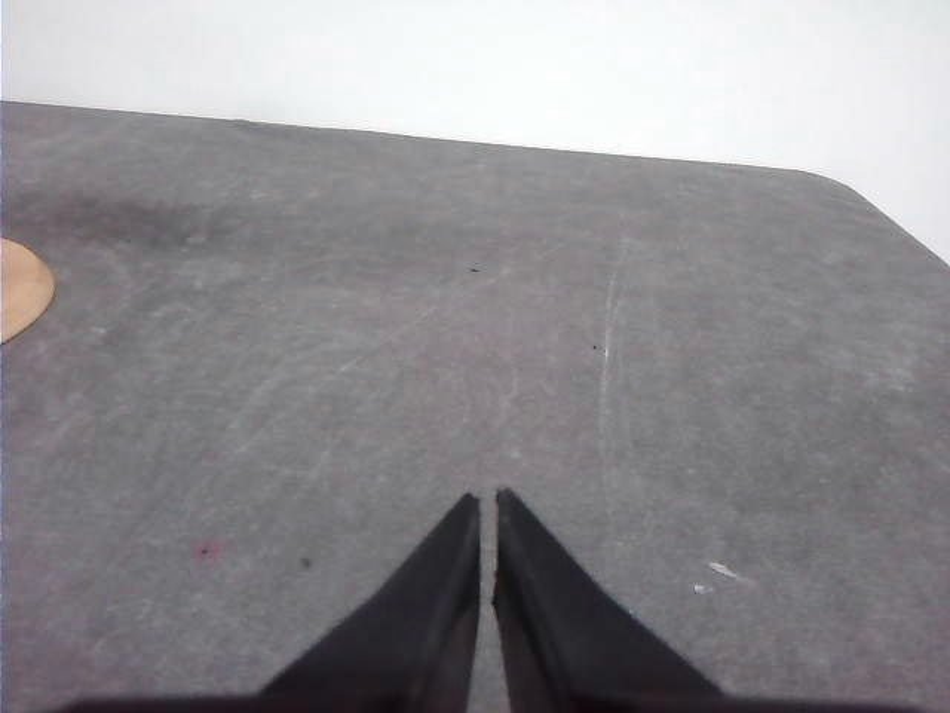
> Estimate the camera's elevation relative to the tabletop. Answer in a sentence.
The camera is 8.0 in above the tabletop.
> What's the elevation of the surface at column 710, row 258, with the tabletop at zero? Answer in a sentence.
Relative to the tabletop, the height of the surface at column 710, row 258 is 0.0 in.
